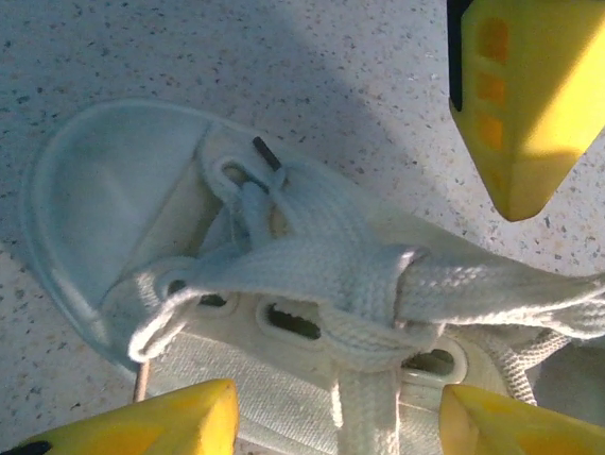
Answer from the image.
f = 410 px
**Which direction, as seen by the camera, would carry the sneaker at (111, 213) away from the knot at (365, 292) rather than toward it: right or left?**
Left

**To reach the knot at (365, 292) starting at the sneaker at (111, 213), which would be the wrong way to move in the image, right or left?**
Left

